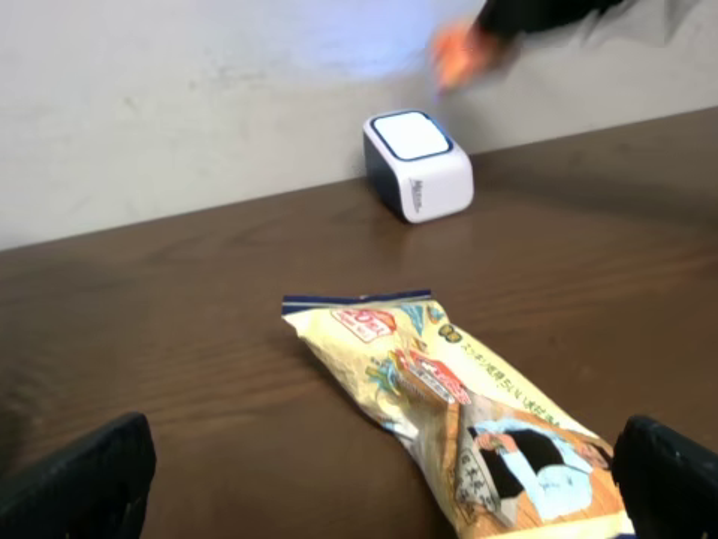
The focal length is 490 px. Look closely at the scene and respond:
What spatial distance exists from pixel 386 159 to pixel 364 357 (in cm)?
28.2

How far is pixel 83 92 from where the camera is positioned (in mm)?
495

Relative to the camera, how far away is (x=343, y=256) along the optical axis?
1.555 feet

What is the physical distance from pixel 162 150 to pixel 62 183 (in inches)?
4.27

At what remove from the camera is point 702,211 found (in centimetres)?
49.7

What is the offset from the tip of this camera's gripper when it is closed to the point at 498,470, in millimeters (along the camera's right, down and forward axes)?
(54, 48, 99)

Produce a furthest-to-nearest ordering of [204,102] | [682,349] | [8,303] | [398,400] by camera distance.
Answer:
[204,102]
[8,303]
[682,349]
[398,400]

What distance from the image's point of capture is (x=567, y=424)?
25.6 cm

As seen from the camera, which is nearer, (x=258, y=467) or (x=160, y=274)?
(x=258, y=467)

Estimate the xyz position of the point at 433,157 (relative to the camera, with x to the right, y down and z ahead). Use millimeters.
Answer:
(77, -115, 501)

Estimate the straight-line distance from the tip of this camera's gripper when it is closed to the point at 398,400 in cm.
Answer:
17.5

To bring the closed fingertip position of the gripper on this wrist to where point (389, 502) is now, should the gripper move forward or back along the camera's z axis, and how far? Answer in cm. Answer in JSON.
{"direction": "forward", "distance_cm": 16.1}

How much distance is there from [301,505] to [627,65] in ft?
2.395

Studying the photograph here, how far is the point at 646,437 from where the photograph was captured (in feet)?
0.267

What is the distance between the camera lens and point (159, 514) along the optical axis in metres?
0.263

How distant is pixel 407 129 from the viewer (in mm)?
535

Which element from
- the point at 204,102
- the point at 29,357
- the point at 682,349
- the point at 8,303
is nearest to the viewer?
the point at 682,349

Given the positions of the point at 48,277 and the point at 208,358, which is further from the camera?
the point at 48,277

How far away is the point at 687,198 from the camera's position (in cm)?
52.5

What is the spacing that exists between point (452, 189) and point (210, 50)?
11.50 inches

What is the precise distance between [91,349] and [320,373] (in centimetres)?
18.6

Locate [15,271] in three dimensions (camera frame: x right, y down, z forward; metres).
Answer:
(-0.343, 0.002, 0.497)

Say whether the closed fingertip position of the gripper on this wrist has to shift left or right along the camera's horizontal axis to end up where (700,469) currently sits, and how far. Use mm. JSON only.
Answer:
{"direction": "right", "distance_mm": 46}

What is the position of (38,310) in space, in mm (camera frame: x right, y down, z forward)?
(-280, 36, 435)

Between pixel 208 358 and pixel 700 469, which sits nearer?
pixel 700 469

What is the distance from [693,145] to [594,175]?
0.638 feet

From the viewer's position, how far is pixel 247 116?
1.822 feet
